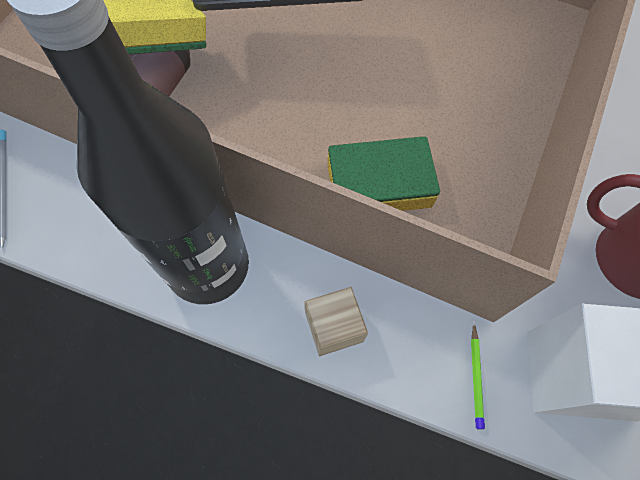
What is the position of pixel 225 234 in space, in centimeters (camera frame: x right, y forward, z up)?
(-6.6, 35.2, 0.4)

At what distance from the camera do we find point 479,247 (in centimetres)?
34.0

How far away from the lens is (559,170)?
41.5cm

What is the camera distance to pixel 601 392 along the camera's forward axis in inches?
12.93

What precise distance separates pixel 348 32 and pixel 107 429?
0.95 m

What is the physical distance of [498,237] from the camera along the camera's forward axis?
47.0 cm

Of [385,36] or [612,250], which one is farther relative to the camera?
[385,36]

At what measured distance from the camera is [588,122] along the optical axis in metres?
0.39

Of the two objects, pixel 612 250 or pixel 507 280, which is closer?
pixel 507 280

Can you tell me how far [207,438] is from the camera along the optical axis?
3.534ft

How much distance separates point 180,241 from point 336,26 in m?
0.36

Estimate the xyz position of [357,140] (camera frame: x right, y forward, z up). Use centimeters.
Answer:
(3.8, 50.7, 10.0)

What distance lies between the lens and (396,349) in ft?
1.42

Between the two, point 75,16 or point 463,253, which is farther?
point 463,253

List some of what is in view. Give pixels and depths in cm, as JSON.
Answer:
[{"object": "block", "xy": [335, 321], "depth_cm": 39.9}, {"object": "pen", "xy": [3, 188], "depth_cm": 47.5}]

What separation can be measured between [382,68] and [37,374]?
102.4cm

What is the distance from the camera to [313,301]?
0.41m

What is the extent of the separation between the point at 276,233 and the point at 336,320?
113 millimetres
